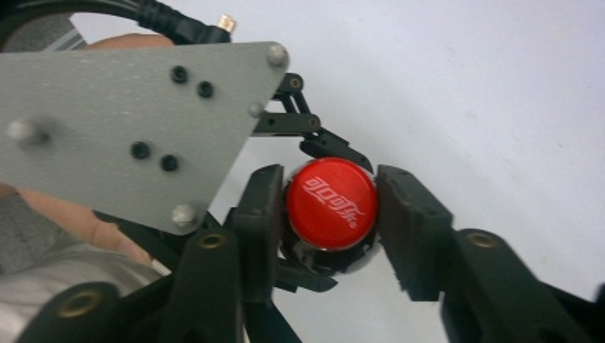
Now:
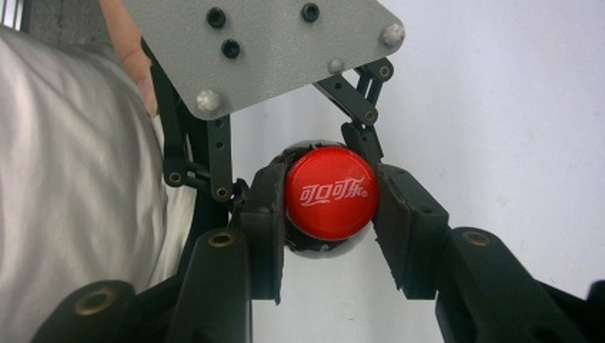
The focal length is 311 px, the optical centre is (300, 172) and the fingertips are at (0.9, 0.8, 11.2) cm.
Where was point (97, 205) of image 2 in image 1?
out of view
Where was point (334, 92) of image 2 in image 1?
[272, 128]
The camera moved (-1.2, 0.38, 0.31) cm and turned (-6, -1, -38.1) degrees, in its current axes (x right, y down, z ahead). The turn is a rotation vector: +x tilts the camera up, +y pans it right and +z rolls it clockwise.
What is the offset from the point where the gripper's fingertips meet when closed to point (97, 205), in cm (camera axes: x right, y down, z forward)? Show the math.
In image 1: out of view, so can't triangulate
Depth by eye: about 27.0 cm
Right of the camera: about -17.8 cm
Down from the camera: about 2.9 cm
From the fingertips = (right, down, depth) - fingertips = (-17.8, 2.9, 27.0) - (0.9, 0.8, 11.2) = (-18.7, 2.1, 15.8) cm
If I closed now, would that point be between the fingertips? no
